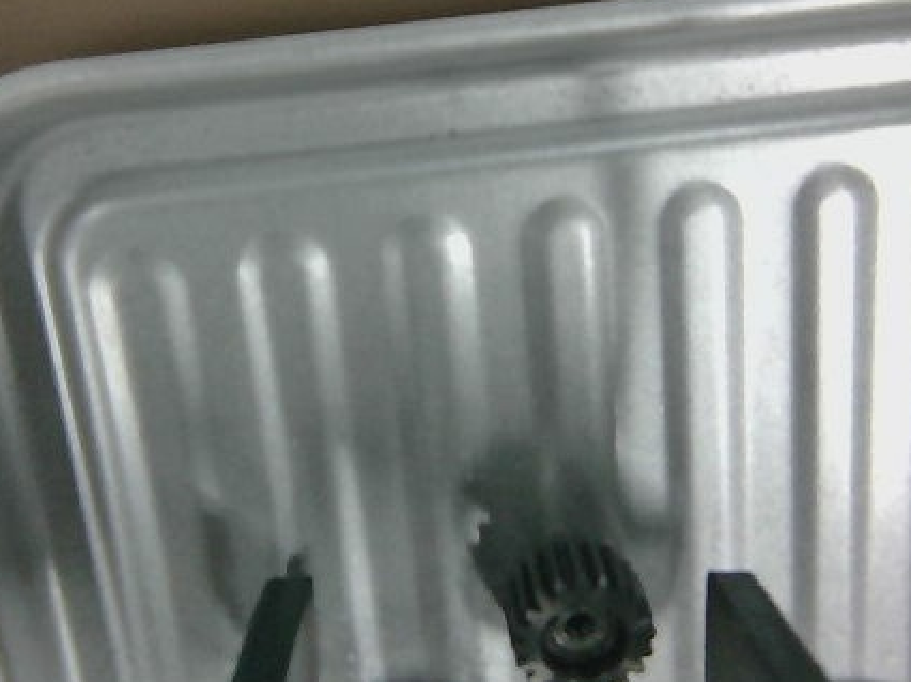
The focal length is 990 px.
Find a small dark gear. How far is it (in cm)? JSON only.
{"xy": [580, 618], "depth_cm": 15.3}
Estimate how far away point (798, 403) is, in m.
0.156
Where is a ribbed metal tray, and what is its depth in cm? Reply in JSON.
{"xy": [751, 255], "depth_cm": 15.0}
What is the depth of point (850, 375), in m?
0.156
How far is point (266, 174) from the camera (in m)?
0.139
